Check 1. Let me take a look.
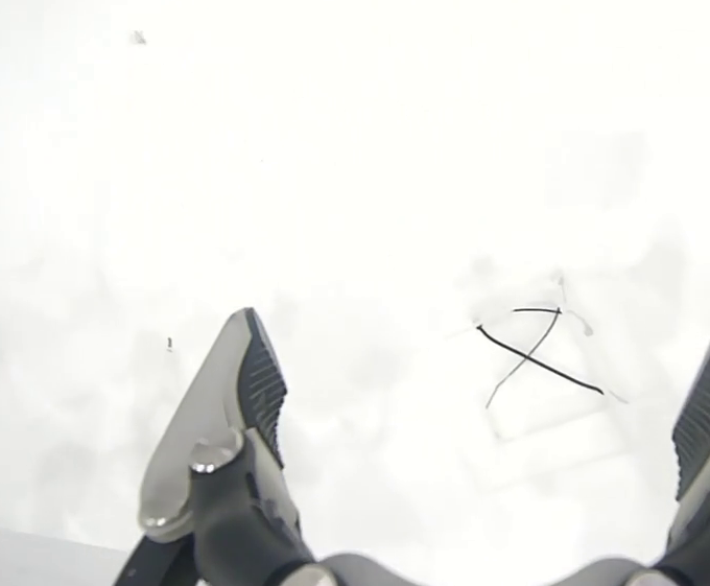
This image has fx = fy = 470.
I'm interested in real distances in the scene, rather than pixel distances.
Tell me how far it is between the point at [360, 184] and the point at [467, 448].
180 millimetres
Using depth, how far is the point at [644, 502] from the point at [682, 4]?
270 millimetres
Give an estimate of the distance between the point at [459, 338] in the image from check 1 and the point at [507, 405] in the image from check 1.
51 millimetres
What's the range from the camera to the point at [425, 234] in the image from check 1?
270 millimetres
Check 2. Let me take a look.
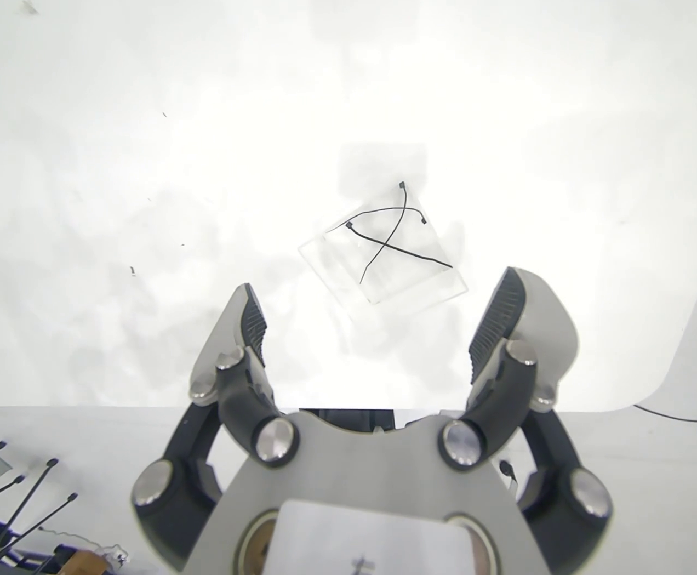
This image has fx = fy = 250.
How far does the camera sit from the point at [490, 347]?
81 millimetres
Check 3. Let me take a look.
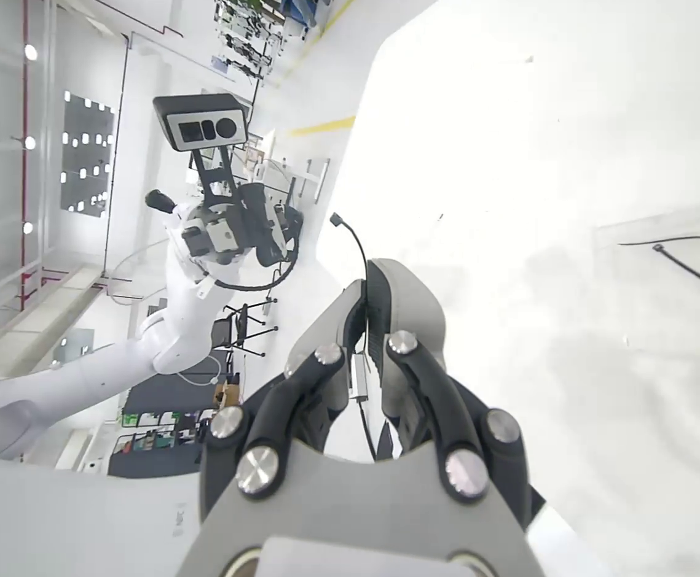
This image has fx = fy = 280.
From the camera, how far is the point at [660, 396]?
182 millimetres
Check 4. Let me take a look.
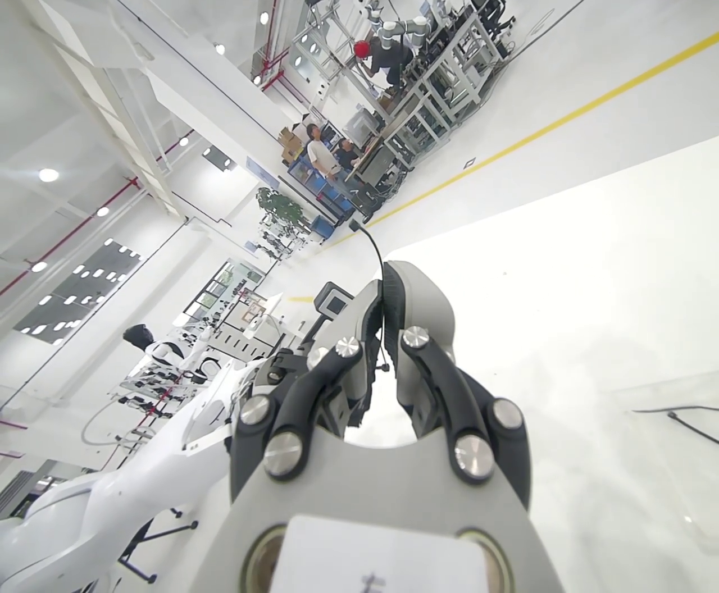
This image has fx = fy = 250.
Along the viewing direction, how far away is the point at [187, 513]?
2499 millimetres
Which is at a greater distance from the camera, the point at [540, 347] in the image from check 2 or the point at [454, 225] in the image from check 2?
the point at [454, 225] in the image from check 2
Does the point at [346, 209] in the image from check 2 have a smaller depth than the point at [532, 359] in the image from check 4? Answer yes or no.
yes
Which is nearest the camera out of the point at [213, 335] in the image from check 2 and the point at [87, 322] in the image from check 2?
the point at [213, 335] in the image from check 2
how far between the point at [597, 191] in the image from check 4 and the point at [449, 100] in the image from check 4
4109 millimetres
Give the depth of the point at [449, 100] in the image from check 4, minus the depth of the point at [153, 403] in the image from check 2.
3257 millimetres
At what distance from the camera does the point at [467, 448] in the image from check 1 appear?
298 millimetres
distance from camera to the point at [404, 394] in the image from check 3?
86 millimetres
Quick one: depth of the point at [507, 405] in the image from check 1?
274 millimetres
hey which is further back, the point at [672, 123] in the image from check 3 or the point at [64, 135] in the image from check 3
the point at [64, 135] in the image from check 3
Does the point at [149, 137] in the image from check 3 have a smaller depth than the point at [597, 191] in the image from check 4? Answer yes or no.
no
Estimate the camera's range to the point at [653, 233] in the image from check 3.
194 millimetres
